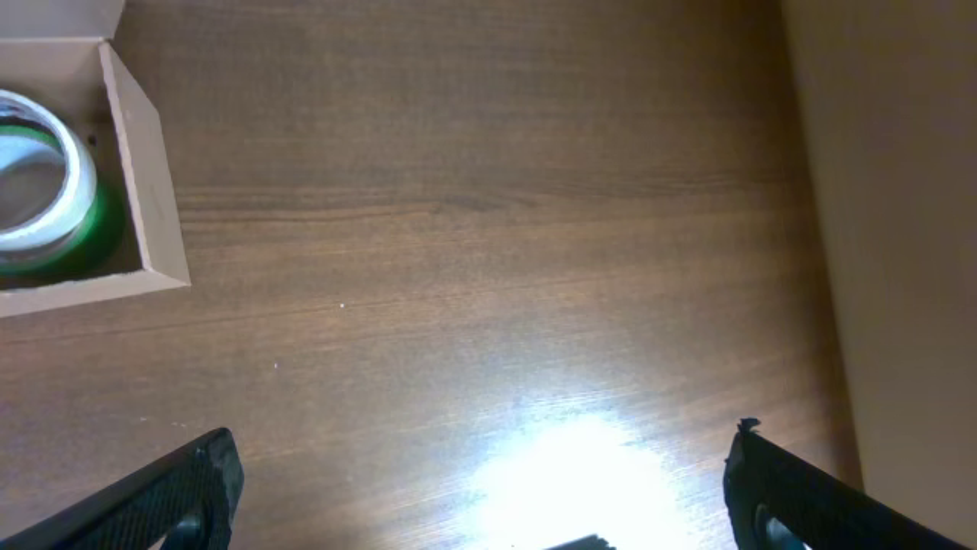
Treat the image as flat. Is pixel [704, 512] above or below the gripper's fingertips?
below
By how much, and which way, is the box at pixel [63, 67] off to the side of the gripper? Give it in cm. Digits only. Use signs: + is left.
25.6
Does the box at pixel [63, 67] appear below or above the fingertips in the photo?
above
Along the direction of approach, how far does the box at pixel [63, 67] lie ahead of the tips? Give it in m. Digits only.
0.249
